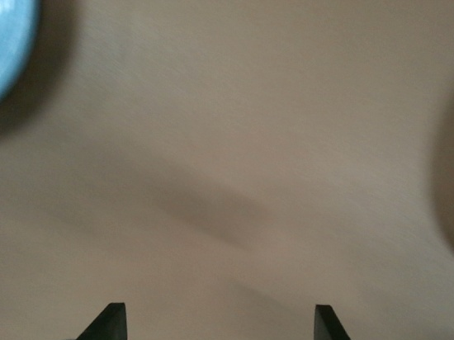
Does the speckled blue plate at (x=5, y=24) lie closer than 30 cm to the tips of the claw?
Yes
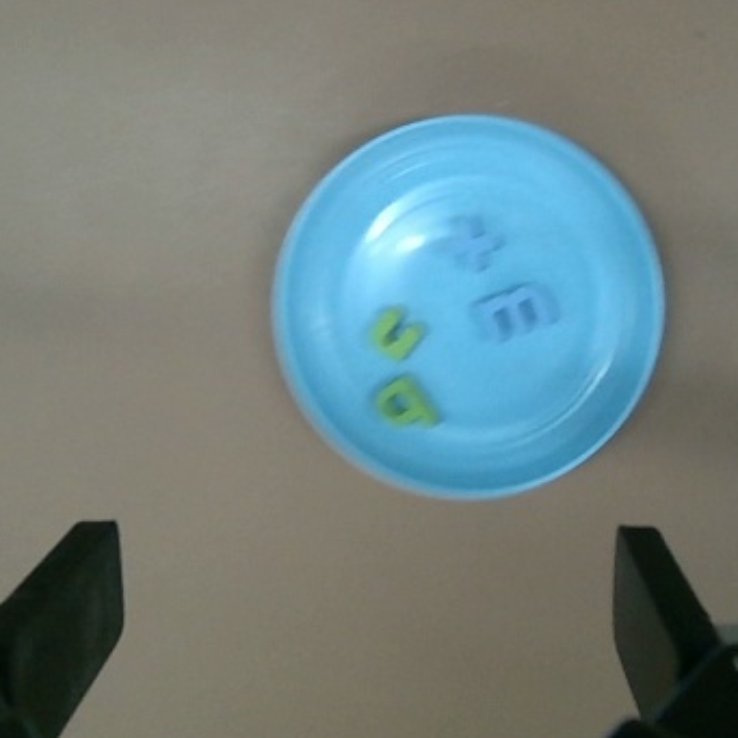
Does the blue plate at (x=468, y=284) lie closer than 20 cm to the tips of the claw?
No
